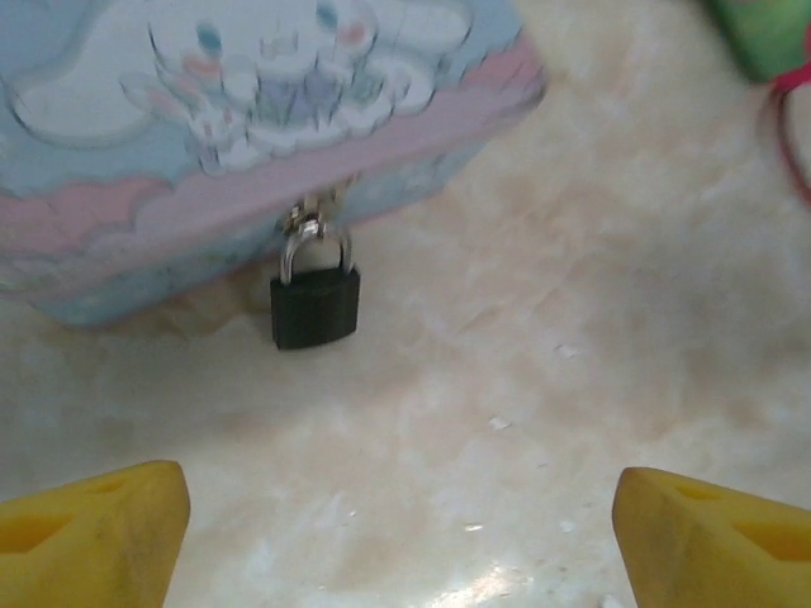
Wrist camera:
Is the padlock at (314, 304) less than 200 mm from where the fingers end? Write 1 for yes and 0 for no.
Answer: 1
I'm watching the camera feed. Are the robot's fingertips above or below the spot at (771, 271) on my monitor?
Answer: below
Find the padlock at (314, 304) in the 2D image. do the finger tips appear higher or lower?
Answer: lower
